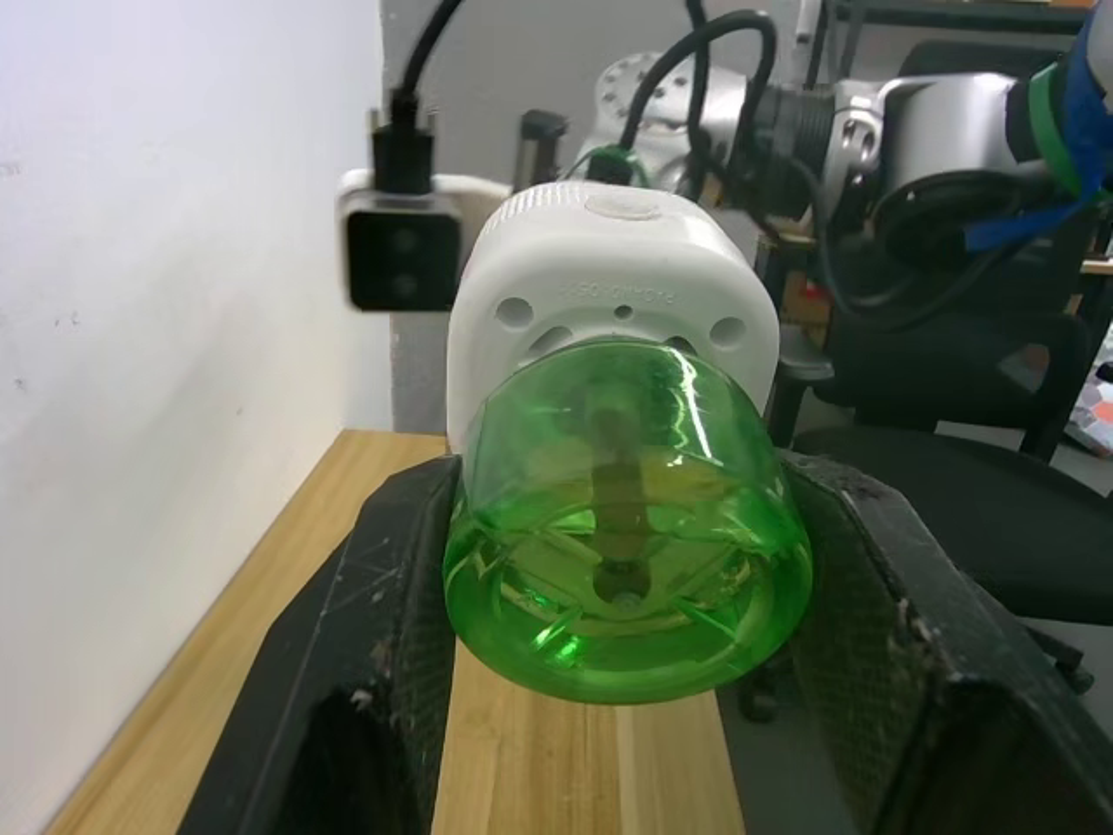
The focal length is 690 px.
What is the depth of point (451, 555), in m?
0.07
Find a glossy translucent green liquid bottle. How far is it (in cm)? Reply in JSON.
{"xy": [628, 561], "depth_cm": 7.5}
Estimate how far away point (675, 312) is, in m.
0.10
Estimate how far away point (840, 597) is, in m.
0.07
